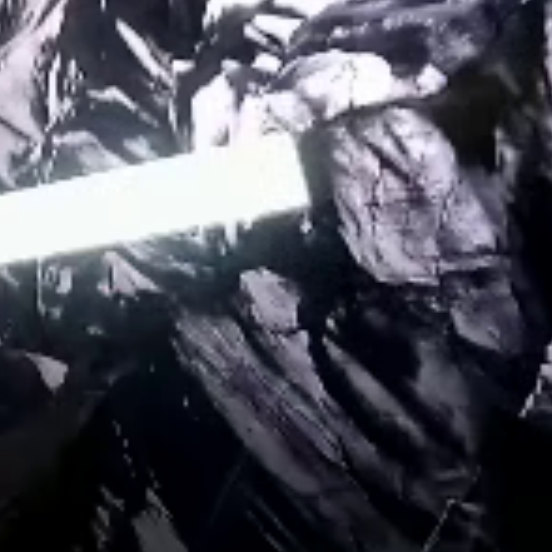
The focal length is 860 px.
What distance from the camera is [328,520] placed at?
434mm

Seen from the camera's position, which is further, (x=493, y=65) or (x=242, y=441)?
(x=242, y=441)

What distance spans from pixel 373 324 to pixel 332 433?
6.2 centimetres

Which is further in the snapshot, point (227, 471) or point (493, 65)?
point (227, 471)

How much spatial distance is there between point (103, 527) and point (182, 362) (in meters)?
0.118

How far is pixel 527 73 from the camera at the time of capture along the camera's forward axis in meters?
0.342

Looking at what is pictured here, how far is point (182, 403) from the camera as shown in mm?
431

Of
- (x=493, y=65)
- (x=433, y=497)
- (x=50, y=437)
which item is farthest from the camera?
(x=433, y=497)

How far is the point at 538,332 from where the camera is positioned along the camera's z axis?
37.3 cm

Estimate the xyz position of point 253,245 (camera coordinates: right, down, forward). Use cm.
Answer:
(-1.0, -1.4, 39.2)

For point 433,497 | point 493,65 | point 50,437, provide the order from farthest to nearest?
point 433,497 → point 493,65 → point 50,437

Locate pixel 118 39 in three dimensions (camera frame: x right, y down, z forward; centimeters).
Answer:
(-6.9, -10.3, 37.8)

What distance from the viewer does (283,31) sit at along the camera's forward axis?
0.359 meters

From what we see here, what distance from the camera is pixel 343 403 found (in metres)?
0.409

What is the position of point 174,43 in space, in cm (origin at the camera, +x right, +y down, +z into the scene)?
(-4.3, -10.0, 37.2)

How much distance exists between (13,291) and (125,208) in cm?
7.9

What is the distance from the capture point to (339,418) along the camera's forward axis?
41.2 cm

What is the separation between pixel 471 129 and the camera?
0.353m

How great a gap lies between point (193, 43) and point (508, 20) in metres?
0.129

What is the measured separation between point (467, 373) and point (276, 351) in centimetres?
8.9

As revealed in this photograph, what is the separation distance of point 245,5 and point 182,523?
0.871ft

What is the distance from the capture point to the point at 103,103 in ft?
1.274

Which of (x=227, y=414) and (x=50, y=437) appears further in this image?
(x=227, y=414)
